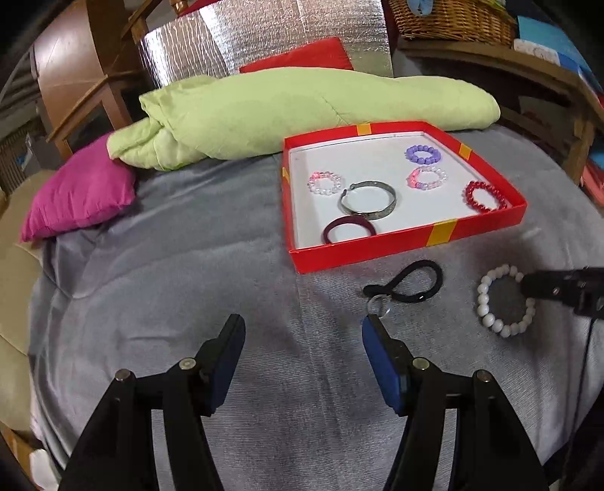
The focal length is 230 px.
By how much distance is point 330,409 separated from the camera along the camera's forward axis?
0.13 meters

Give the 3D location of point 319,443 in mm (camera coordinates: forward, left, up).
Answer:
(115, -12, -119)

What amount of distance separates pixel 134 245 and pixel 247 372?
0.33m

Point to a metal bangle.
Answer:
(368, 200)

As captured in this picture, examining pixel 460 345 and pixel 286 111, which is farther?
pixel 286 111

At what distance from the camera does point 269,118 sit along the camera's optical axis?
334 millimetres

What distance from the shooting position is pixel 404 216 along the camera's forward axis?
0.22 meters

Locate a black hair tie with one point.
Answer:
[413,281]

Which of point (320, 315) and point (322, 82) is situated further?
point (322, 82)

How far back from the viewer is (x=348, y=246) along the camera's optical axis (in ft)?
0.60

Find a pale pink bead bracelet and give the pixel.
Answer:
[325,183]

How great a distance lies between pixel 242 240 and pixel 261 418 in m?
0.19

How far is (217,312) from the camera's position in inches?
7.85

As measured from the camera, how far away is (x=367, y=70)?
69.7cm

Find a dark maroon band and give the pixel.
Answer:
(349, 230)

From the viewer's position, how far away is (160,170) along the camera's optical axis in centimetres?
41.0

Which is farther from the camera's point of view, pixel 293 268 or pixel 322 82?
pixel 322 82

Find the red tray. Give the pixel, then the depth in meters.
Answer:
[402,240], 0.181 meters

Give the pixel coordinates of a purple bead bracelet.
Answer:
(423, 154)

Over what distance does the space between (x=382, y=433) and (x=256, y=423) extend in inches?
3.35

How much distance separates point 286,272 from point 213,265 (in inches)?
3.48

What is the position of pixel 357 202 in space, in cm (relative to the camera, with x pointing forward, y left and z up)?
(24.6, -6.2, 6.3)

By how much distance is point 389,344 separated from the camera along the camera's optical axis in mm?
88
